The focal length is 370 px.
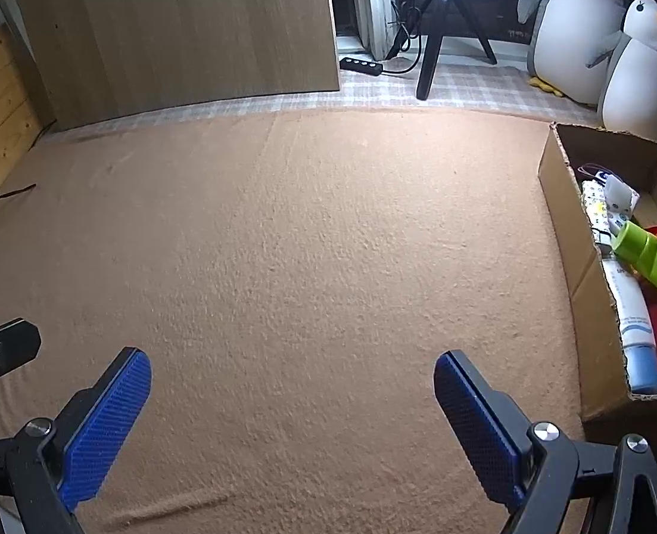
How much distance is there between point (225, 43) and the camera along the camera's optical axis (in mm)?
428

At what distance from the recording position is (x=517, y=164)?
1.131 feet

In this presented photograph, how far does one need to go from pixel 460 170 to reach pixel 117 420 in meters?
0.356

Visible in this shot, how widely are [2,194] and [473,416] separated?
29.32 inches

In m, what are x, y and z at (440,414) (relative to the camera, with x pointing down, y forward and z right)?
(0.098, 0.224, 0.076)

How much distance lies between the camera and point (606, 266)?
0.217m

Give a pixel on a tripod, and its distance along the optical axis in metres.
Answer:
[433,44], 0.395 metres

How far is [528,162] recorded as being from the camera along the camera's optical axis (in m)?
0.345

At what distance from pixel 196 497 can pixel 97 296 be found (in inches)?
8.54

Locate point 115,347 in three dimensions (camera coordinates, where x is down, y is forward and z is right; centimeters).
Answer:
(7.2, 27.6, -18.3)

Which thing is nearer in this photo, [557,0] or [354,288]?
[354,288]

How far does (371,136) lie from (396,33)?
0.214 metres

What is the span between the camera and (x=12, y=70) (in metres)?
0.449

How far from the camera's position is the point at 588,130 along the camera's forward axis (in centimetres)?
27.8

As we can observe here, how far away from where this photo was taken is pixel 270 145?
0.406 metres

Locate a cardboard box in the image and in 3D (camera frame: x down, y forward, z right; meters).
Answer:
[581, 289], at (0.019, 0.231, 0.193)

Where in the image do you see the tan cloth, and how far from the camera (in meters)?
(289, 253), 0.313 meters

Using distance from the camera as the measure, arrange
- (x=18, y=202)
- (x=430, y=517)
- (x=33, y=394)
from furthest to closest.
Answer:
(x=18, y=202)
(x=33, y=394)
(x=430, y=517)

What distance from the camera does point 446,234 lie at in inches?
12.02

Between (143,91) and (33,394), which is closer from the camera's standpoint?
(33,394)
